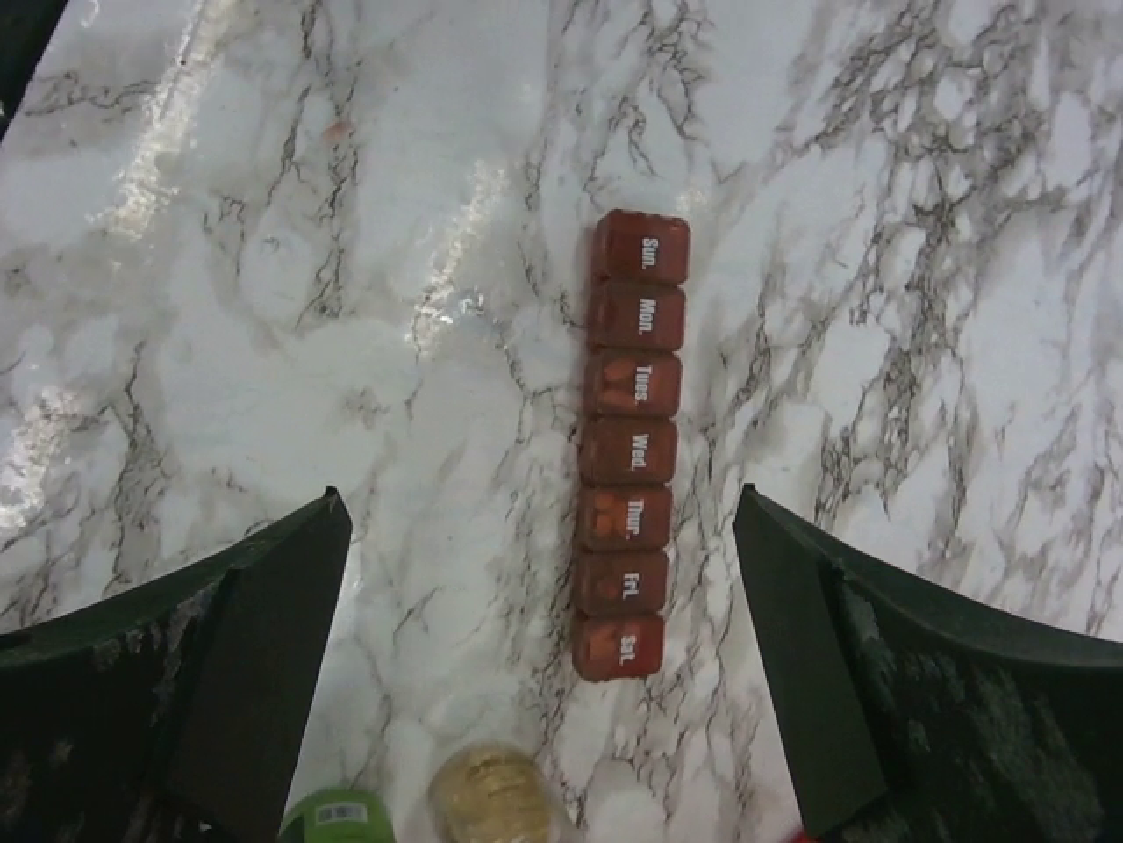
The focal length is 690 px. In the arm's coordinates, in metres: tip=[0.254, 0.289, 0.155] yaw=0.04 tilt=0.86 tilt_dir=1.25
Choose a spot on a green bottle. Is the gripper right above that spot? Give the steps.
Green bottle: pixel (337, 815)
Spot straight below the gripper: (418, 446)
Offset right in the image: about -0.039 m
Offset up in the image: about -0.140 m
Image right, in the arm's axes = (cos(yaw), sin(yaw)) = (cos(0.04), sin(0.04)) = (0.999, 0.040)
Image up, in the arm's axes = (-sin(yaw), cos(yaw)) = (-0.040, 0.999)
Move = offset right * image right + offset up * image up = -0.039 * (0.999, 0.040) + (-0.140) * (-0.040, 0.999) = (-0.033, -0.141) m
Goal = tip + move = (0.254, 0.289) + (-0.033, -0.141) = (0.221, 0.148) m
Length of the move = sqrt((-0.033)^2 + (-0.141)^2) = 0.145 m
Lined up (within 0.02 m)? 0.145 >= 0.02, so no
